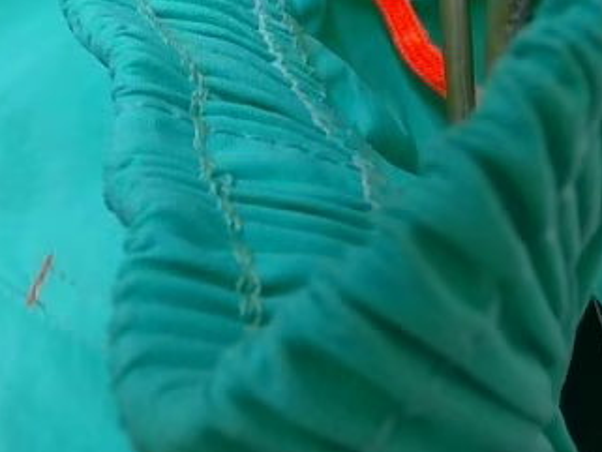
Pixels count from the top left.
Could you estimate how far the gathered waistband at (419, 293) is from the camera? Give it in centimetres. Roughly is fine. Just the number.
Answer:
6
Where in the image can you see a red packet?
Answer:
No red packet visible.
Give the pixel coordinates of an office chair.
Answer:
Office chair not found.
